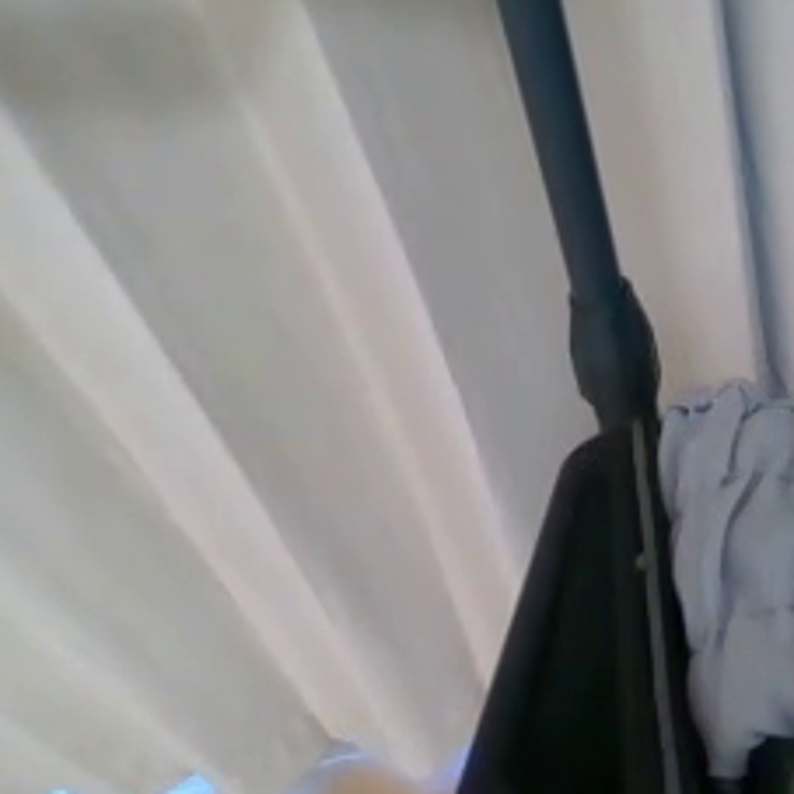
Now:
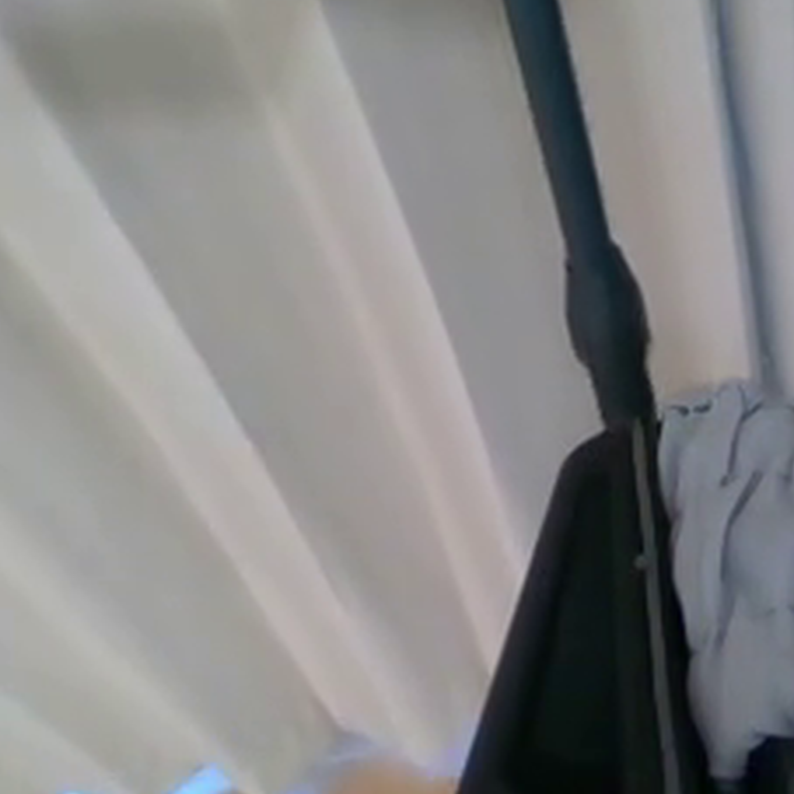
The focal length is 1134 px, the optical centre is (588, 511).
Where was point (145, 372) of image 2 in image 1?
[121, 380]
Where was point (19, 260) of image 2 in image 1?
out of view
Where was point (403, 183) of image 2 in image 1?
[390, 188]
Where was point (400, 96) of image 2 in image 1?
[385, 96]
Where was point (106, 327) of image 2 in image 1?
[79, 334]
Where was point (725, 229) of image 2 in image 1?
[730, 235]
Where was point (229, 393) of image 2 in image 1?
[209, 402]
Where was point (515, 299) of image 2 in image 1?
[509, 305]
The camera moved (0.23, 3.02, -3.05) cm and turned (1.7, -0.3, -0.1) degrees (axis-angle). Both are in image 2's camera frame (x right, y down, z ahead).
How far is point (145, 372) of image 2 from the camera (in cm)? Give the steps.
Same point in image 1: (121, 380)
Lens distortion: small
Without the rotation = (121, 380) rotated by (-1.7, 0.3, 0.1) degrees = (130, 413)
Parallax in y = 413 − 372 = 41 px
Pixels from centre = 413 − 511 = -98 px
Depth = (focal length × move down − pixels from centre × move ahead) ÷ parallax = (1134 × 3.02 − (-98) × (-3.05)) ÷ 41 = (3424.68 − 298.9) ÷ 41 = 3125.78 ÷ 41 = 76.2 cm
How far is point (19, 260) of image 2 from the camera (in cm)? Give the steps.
Same point in image 1: out of view, so can't triangulate
Depth by eye ≈ 69.5 cm
